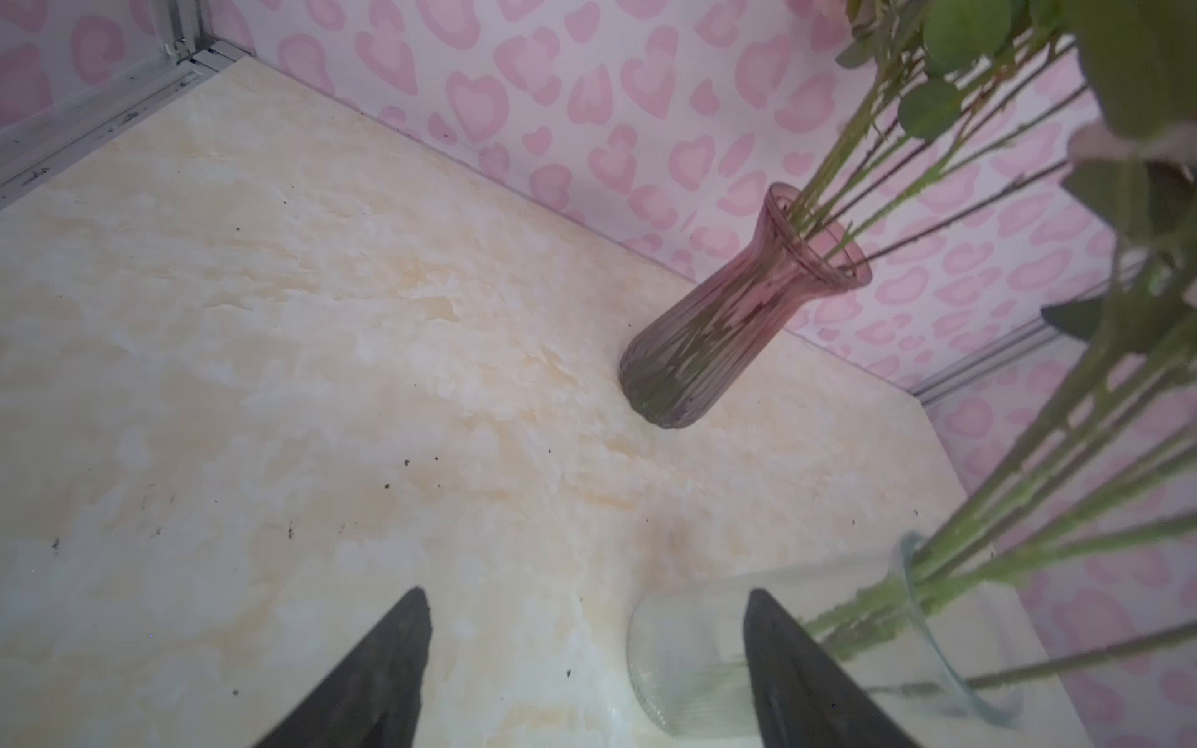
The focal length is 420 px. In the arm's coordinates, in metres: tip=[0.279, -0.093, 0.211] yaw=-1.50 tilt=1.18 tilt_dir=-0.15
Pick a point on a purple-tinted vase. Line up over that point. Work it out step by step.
Purple-tinted vase: at (692, 351)
Spot straight below the gripper: (406, 681)
Gap right in the image ≈ 0.171 m
Gap up in the image ≈ 0.223 m
Image right, in the arm's axes = (cos(yaw), sin(yaw)) = (cos(-1.50), sin(-1.50)) = (0.071, -0.997)
Image up, in the arm's axes = (-sin(yaw), cos(yaw)) = (0.997, 0.071)
Move = gap right · image right + gap up · image up = 0.171 · (0.071, -0.997) + 0.223 · (0.997, 0.071) = (0.234, -0.155) m
Target = tip + move = (0.279, -0.093) + (0.234, -0.155) = (0.513, -0.248) m
Length of the move = √(0.234² + (-0.155)²) = 0.281 m
Lined up before the move (within 0.02 m)? 0.281 ≥ 0.02, so no
